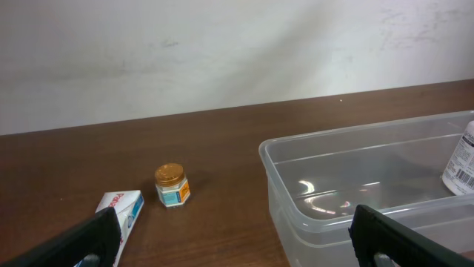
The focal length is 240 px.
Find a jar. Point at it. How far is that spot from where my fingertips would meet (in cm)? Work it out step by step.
Where the fingertips would meet: at (235, 219), depth ≈ 9.5 cm
Jar: at (172, 185), depth ≈ 31.8 cm
Ahead = object depth - fingertip depth = 31.8 - 9.5 = 22.3 cm
Right of the fingertips ≈ -8.6 cm
Down from the fingertips ≈ 3.4 cm
Total distance = sqrt(ahead^2 + right^2 + down^2) = sqrt(22.3^2 + (-8.6)^2 + 3.4^2) = 24.1 cm
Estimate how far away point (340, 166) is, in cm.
32.0
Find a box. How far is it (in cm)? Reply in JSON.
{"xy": [372, 165], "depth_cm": 32.9}
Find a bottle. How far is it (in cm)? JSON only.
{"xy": [458, 174], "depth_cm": 32.0}
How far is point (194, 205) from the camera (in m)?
0.338
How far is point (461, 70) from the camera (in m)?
0.703
